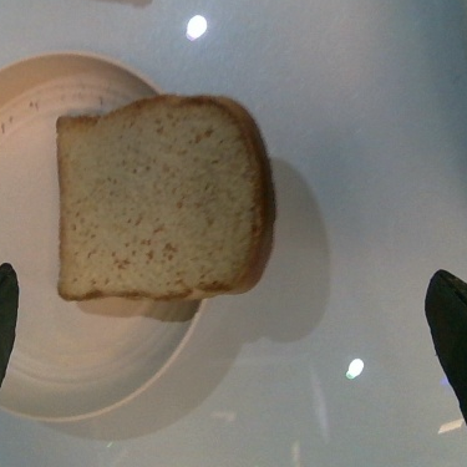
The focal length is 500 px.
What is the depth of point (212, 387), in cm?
28.7
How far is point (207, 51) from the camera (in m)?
0.318
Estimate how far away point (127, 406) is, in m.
0.301
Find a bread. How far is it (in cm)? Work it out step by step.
Location: (168, 193)
Edges: (166, 95), (166, 299)
Span in the image = 299 - 95 = 204 px
Real span ≈ 10.8 cm
Distance = focal length · real span / span in the image = 500 · 10.8 / 204 = 26.5 cm
